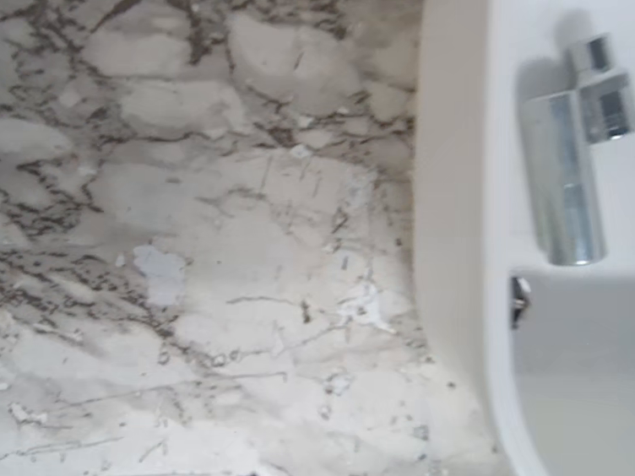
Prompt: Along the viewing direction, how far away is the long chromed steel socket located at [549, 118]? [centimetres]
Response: 17.2

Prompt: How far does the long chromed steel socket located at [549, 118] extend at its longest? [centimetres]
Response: 4.9

